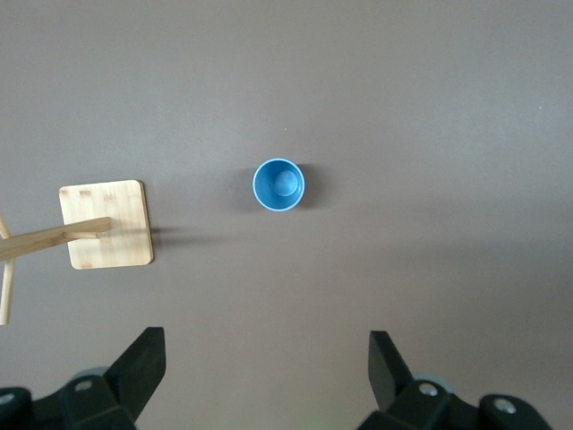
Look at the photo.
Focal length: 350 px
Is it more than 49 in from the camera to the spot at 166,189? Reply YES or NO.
NO
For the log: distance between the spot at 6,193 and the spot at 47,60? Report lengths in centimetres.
26.2 cm
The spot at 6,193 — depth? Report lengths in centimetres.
66.1 cm
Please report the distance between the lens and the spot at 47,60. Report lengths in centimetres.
62.2 cm
